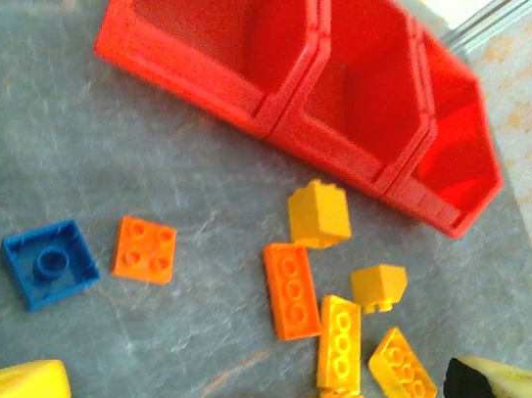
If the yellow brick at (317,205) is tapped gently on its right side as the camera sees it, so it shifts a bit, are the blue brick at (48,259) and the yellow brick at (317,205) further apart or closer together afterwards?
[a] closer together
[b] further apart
a
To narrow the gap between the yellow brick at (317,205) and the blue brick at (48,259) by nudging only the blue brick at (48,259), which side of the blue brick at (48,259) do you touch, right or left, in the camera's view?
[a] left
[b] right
a
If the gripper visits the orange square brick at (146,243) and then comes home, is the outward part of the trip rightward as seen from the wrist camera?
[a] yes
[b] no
b
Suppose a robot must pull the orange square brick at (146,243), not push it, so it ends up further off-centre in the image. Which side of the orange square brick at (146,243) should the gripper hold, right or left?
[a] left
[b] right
a
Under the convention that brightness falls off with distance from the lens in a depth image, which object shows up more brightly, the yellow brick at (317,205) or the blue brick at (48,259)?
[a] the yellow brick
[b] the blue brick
b
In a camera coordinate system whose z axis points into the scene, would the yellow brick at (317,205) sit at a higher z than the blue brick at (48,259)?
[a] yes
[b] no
a
